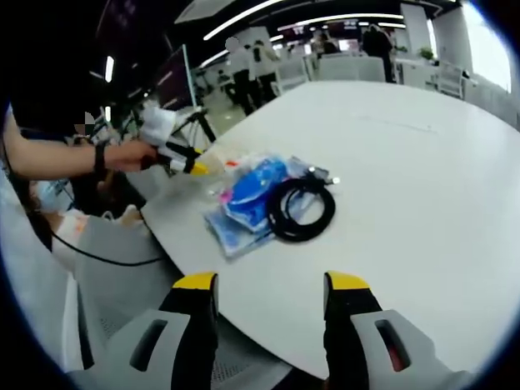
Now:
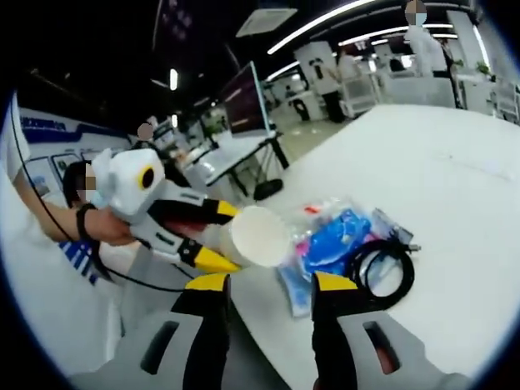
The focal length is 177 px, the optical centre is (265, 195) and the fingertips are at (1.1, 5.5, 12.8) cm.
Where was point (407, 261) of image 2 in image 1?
[327, 195]
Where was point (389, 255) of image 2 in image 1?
[308, 191]
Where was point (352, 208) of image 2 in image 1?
[269, 158]
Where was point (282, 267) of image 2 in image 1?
[209, 214]
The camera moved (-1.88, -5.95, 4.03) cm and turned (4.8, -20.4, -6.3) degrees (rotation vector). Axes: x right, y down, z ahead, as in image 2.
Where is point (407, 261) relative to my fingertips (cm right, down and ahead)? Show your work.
Same point in image 1: (327, 195)
Lens distortion: too large to triangulate
Depth ≈ 17.2 cm
Right of the camera ≈ 19.8 cm
Down from the camera ≈ 9.2 cm
From the fingertips = (right, down, depth) - fingertips = (19.8, 9.2, 17.2) - (1.1, 5.5, 12.8) = (18.7, 3.7, 4.4) cm
Between the fingers? no
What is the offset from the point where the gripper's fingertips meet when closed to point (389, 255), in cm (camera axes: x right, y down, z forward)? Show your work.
Same point in image 1: (308, 191)
Lens distortion: too large to triangulate
Depth ≈ 20.2 cm
Right of the camera ≈ 18.4 cm
Down from the camera ≈ 8.9 cm
From the fingertips = (right, down, depth) - fingertips = (18.4, 8.9, 20.2) - (1.1, 5.5, 12.8) = (17.3, 3.4, 7.4) cm
Between the fingers? no
